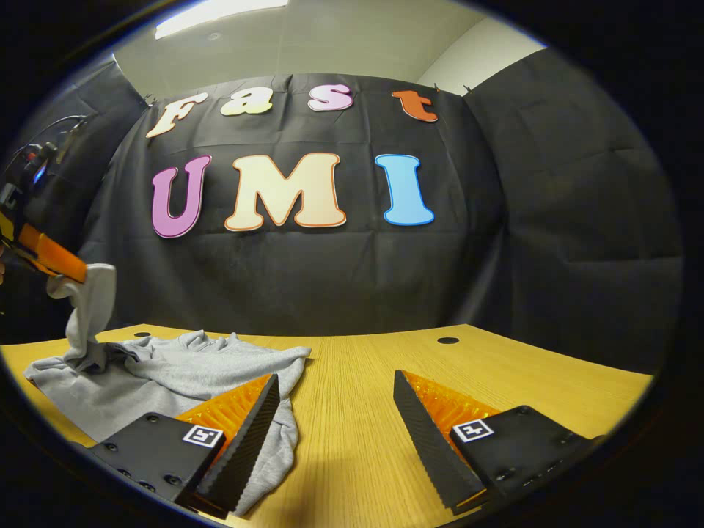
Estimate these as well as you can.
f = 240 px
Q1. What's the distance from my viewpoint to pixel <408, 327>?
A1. 0.736 m.

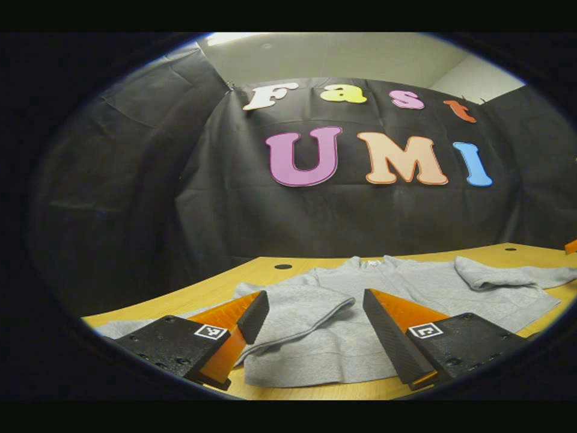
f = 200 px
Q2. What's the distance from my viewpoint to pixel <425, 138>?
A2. 0.584 m.

